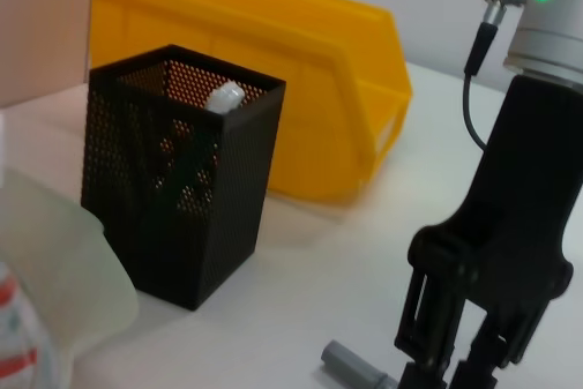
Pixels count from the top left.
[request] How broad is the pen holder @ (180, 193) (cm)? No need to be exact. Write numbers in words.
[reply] nine centimetres
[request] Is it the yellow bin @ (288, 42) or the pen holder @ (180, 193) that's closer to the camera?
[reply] the pen holder
